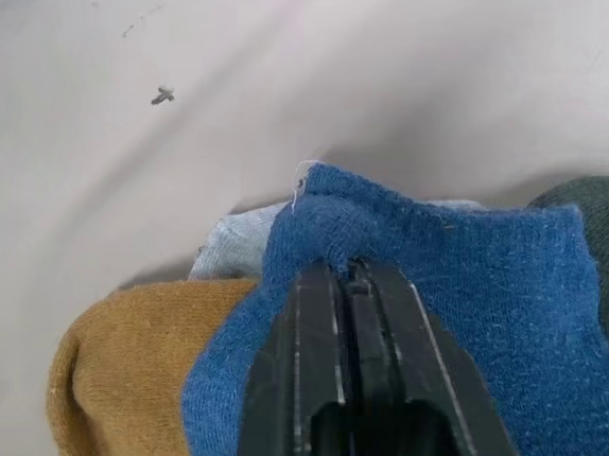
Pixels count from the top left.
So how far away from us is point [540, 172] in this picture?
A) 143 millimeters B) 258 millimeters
A
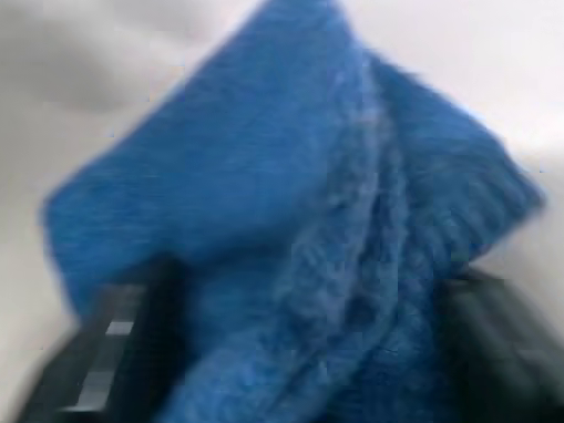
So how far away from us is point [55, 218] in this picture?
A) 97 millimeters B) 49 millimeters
A
